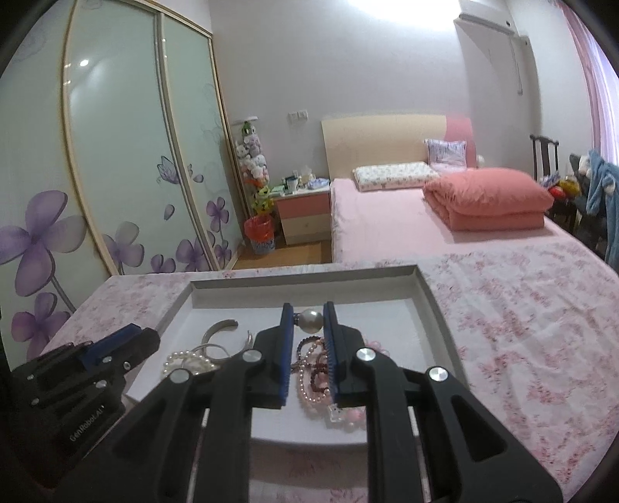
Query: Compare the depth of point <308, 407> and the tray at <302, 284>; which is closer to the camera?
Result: Going with point <308, 407>.
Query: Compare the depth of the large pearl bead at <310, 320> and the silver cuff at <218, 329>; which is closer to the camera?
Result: Going with the large pearl bead.
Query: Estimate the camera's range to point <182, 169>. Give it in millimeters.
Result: Close to 1341 mm.
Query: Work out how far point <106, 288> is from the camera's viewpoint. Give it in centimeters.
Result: Approximately 43.9 cm.
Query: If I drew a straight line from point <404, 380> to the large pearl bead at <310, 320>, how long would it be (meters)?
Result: roughly 0.063 m
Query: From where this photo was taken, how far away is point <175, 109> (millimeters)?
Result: I'd say 1213 mm.
